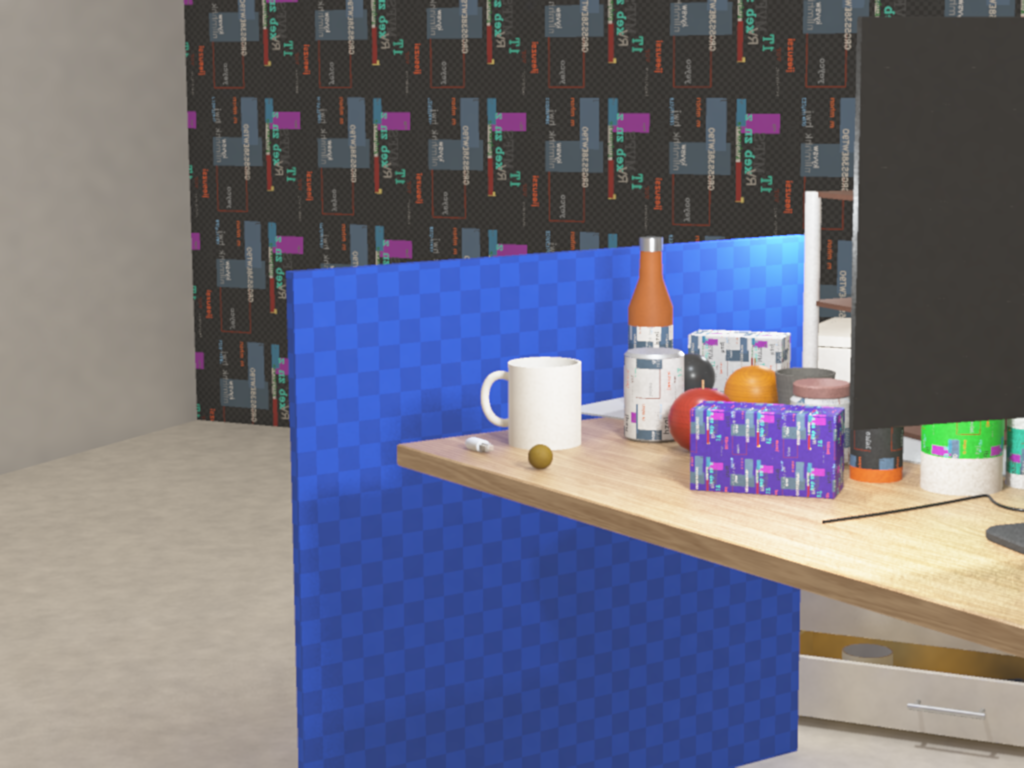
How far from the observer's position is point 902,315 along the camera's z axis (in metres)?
1.78

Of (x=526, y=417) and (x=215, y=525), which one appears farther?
(x=215, y=525)

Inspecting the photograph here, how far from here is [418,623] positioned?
9.147ft

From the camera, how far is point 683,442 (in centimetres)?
235.9

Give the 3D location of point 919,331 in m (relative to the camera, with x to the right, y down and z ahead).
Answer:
(0.368, -0.047, 1.793)

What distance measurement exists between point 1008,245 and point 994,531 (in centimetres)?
29.4

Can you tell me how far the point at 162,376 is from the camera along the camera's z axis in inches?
242.52

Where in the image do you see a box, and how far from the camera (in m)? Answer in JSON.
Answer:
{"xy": [767, 449], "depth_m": 2.133}

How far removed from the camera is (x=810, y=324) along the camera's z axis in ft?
8.57

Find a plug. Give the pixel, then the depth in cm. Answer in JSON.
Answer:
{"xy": [478, 445], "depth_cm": 238.6}

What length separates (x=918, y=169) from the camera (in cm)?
176.8

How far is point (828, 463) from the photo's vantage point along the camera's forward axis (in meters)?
2.11

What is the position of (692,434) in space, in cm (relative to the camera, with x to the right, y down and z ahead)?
(19.6, 5.5, 215.7)

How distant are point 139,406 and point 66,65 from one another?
1.07 m

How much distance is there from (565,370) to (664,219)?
126.31 inches

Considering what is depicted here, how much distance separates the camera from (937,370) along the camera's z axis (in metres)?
1.80

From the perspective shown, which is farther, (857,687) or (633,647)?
(857,687)

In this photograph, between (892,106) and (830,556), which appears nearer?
(892,106)

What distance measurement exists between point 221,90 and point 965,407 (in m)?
4.59
